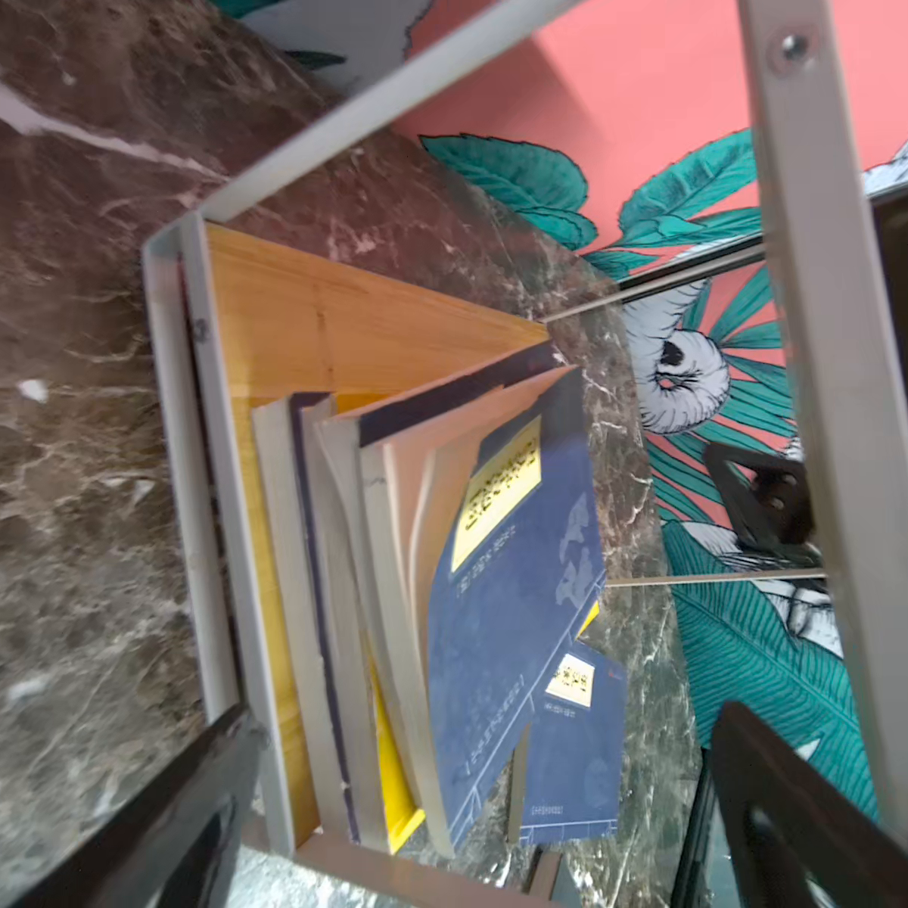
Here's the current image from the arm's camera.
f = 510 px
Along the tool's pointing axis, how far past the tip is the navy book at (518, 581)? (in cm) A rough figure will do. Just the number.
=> 11
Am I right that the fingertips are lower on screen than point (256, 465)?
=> yes
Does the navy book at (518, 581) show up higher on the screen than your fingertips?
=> yes
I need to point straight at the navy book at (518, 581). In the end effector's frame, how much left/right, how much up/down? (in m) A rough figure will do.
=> right: 0.02, down: 0.06
